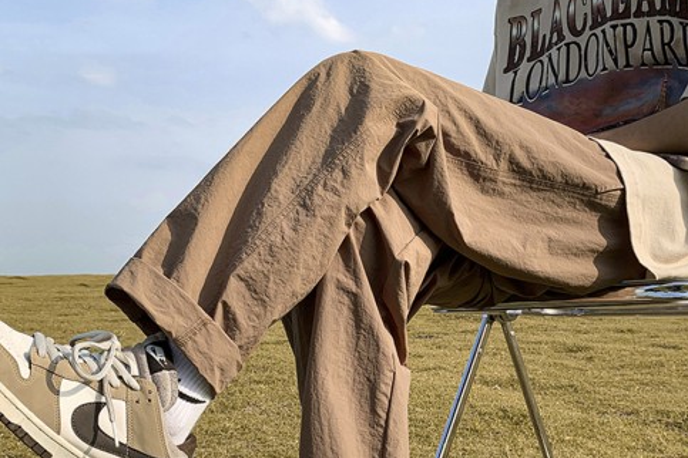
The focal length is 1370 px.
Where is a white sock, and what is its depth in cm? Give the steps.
Pixel: (187, 397)
Edge pixels: (181, 443), (187, 357)
Apparent size = √((187 - 181)² + (443 - 357)²) = 86 px
Real size ≈ 8.6 cm
Distance = focal length × real size / apparent size = 1370 × 8.6 / 86 = 137.0 cm
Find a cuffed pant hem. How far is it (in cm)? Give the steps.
Pixel: (175, 320)
Edge pixels: (120, 270), (237, 373)
Apparent size = √((237 - 120)² + (373 - 270)²) = 156 px
Real size ≈ 15.1 cm
Distance = focal length × real size / apparent size = 1370 × 15.1 / 156 = 132.6 cm
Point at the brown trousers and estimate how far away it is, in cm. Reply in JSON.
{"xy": [368, 262], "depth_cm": 141.7}
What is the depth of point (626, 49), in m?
1.915
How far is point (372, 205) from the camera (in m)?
1.401
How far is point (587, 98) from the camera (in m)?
1.940
